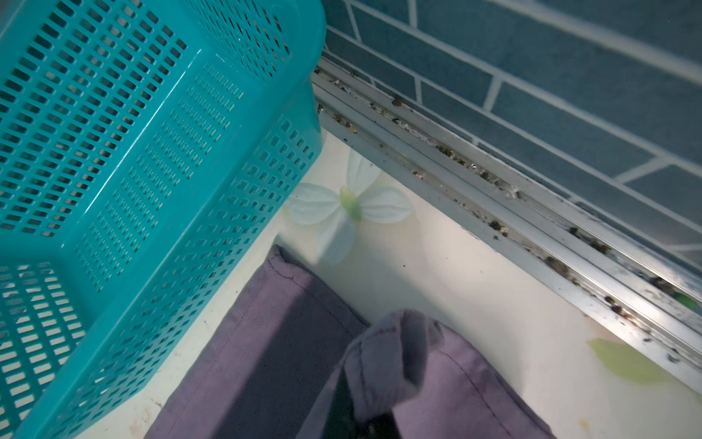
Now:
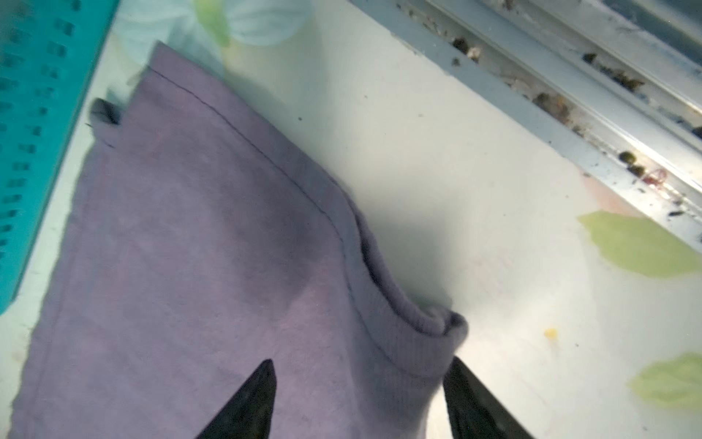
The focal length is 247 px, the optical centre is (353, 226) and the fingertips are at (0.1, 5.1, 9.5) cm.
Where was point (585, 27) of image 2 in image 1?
[567, 215]
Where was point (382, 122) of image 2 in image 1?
[457, 273]
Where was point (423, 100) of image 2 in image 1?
[480, 262]
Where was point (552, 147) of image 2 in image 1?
[560, 294]
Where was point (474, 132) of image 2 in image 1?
[513, 283]
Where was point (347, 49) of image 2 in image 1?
[434, 230]
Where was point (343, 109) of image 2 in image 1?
[432, 264]
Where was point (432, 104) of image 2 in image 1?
[486, 265]
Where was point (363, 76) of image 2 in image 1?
[444, 246]
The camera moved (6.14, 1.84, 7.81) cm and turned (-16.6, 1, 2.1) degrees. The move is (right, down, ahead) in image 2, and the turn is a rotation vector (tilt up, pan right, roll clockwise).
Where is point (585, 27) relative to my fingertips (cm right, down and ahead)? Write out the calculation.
Match in image 1: (567, 215)
Lens distortion: small, but non-square pixels can throw off triangulation
Depth by eye: about 12.6 cm
Right of the camera: about 11.9 cm
Down from the camera: about -9.5 cm
Offset = (right, down, depth) - fingertips = (11.9, -9.5, 12.6) - (0.1, 5.1, 9.5) = (11.8, -14.6, 3.1) cm
Between the fingers? no
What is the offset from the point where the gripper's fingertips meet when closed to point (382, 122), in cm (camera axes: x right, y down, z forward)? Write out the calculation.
Match in image 1: (457, 273)
Lens distortion: small, but non-square pixels can throw off triangulation
Depth by eye: about 10.8 cm
Right of the camera: about 1.3 cm
Down from the camera: about -4.2 cm
Offset = (right, down, depth) - fingertips = (1.3, -4.2, 10.8) - (0.1, 5.1, 9.5) = (1.2, -9.3, 1.3) cm
Between the fingers? no
